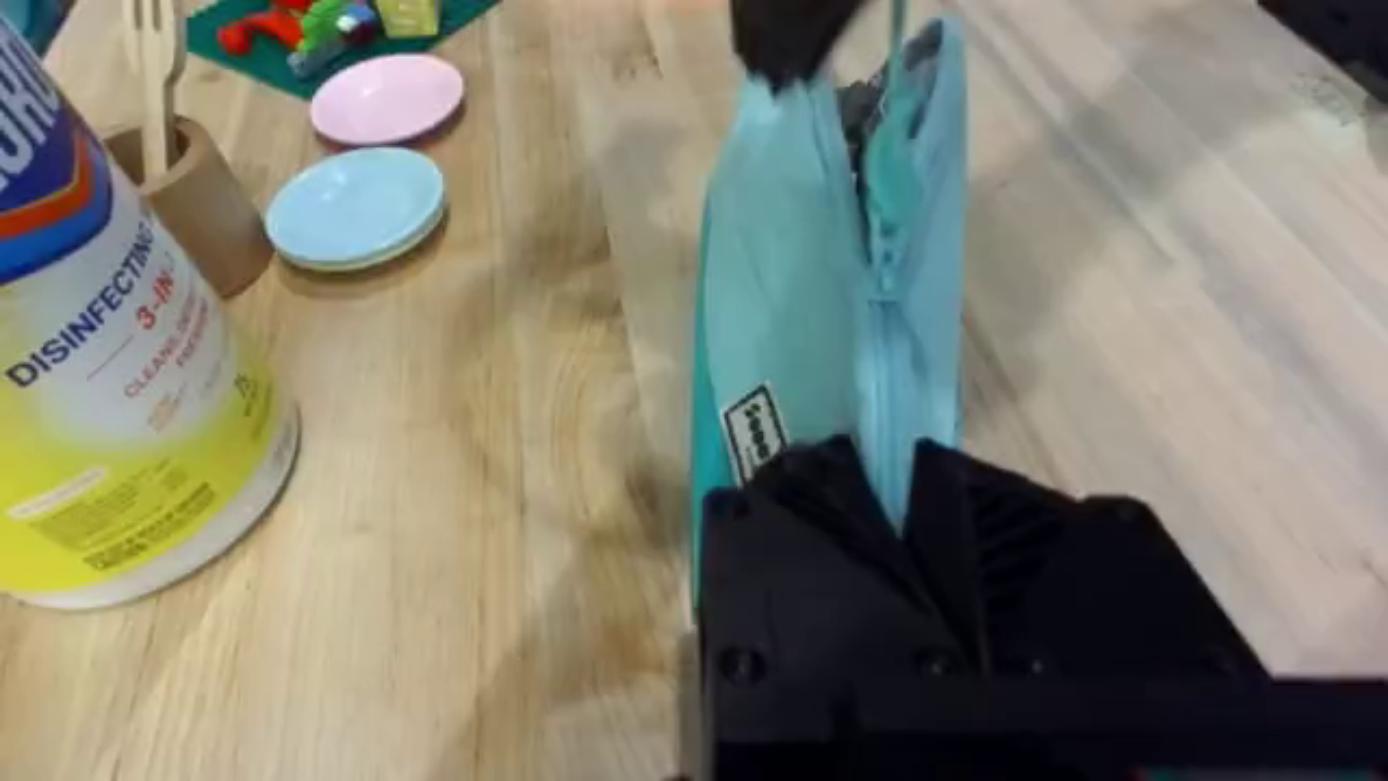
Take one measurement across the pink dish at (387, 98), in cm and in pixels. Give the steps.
True size ≈ 8.0 cm
Edges: (312, 106), (465, 93)
Size in pixels = √((465 − 312)² + (106 − 93)²) = 154 px
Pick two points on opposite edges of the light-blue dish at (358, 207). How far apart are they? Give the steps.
True size ≈ 7.8 cm
Edges: (267, 235), (444, 185)
Size in pixels = √((444 − 267)² + (235 − 185)²) = 184 px
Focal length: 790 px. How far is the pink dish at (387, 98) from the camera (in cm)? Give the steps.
Depth = focal length × true size ÷ size in pixels = 790 × 8.0 ÷ 154 = 41.0 cm
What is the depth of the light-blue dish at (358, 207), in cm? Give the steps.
Depth = focal length × true size ÷ size in pixels = 790 × 7.8 ÷ 184 = 33.5 cm
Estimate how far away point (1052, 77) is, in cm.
41.0
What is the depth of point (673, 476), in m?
0.276
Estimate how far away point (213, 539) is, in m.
0.259
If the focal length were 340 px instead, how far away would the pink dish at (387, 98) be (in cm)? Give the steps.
Depth = focal length × true size ÷ size in pixels = 340 × 8.0 ÷ 154 = 17.7 cm
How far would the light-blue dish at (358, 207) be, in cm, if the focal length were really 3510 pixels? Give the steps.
Depth = focal length × true size ÷ size in pixels = 3510 × 7.8 ÷ 184 = 148.8 cm
